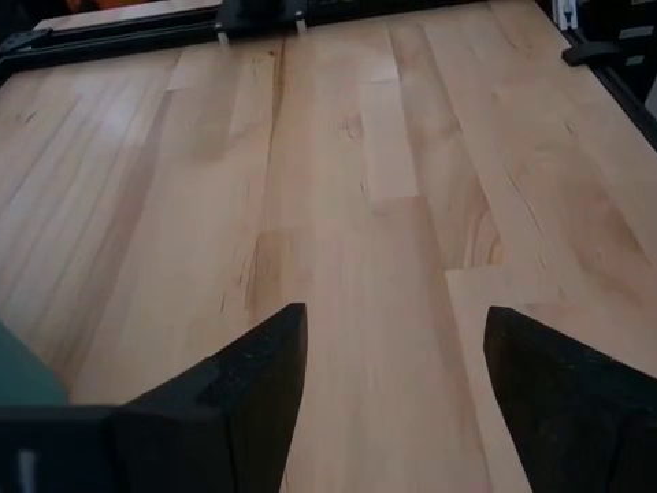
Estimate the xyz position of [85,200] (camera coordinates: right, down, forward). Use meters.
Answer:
(-0.225, -0.043, 0.430)

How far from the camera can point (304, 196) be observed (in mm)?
381

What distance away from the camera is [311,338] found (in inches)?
11.47

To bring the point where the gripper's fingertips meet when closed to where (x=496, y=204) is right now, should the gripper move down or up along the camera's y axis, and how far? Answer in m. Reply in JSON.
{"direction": "up", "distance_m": 0.053}

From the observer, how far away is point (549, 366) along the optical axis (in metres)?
0.074

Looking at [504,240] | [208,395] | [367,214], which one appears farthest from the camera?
[367,214]

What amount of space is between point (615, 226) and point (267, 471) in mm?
323

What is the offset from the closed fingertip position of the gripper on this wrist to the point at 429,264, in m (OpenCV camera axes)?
(0.054, -0.007, 0.205)

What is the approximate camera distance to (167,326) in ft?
1.046

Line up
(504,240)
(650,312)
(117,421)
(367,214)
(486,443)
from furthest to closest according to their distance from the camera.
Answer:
(367,214)
(504,240)
(650,312)
(486,443)
(117,421)

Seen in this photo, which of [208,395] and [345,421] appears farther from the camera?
[345,421]

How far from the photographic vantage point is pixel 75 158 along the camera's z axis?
0.481 m

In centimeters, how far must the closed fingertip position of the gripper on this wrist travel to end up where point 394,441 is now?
15.9

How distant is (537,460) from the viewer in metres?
0.079

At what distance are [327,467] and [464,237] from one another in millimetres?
183

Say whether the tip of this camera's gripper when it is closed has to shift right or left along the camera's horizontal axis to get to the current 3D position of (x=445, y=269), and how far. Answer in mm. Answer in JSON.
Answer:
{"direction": "right", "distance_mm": 64}

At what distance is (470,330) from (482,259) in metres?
0.059

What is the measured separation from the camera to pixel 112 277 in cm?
35.9

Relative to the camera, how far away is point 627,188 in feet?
1.072

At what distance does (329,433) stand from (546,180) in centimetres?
25.7

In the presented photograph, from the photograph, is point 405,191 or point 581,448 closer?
point 581,448

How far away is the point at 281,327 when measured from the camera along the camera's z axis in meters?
0.090

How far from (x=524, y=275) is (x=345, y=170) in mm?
179

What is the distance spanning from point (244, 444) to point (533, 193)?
13.11 inches

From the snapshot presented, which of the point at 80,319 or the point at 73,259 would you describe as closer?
the point at 80,319

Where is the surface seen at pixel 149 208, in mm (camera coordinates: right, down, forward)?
(-158, -33, 406)

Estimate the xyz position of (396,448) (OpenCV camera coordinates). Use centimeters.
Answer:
(3.7, 11.0, 23.8)
